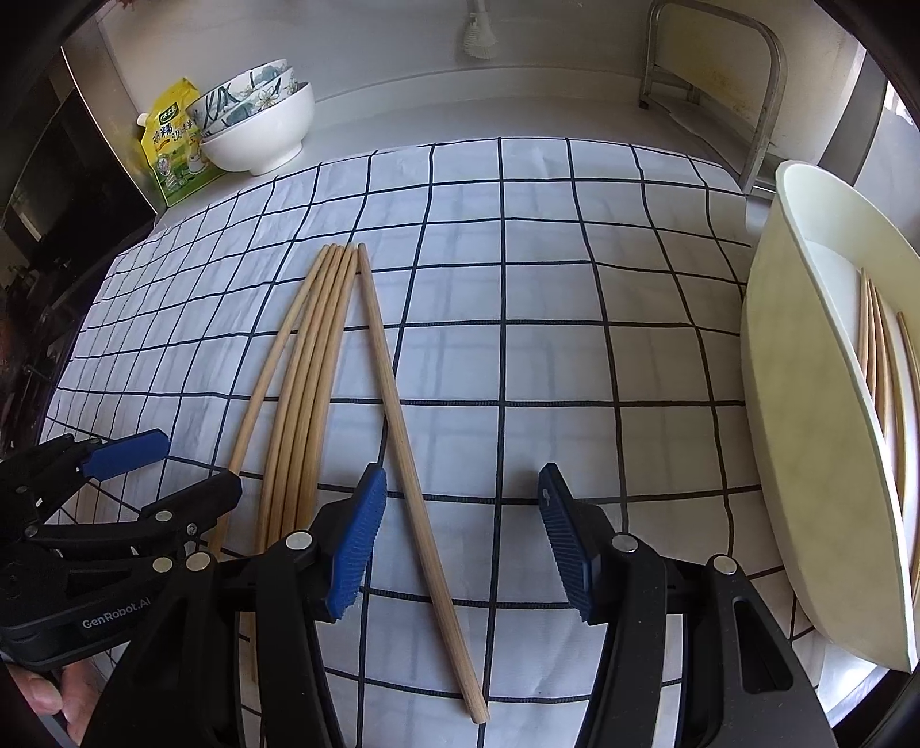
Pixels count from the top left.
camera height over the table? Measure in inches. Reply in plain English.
The camera is 5.1in above the table.
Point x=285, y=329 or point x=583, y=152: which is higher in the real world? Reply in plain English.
The one that's higher is point x=583, y=152.
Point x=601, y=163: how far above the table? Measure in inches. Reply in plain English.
Relative to the table, the height of point x=601, y=163 is 0.7in.
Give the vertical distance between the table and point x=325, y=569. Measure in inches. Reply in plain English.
Relative to the table, the height of point x=325, y=569 is 2.0in.
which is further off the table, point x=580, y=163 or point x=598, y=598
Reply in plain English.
The one that's higher is point x=598, y=598.
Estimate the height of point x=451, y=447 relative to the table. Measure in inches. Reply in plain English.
Measured up from the table, point x=451, y=447 is at 0.0in.
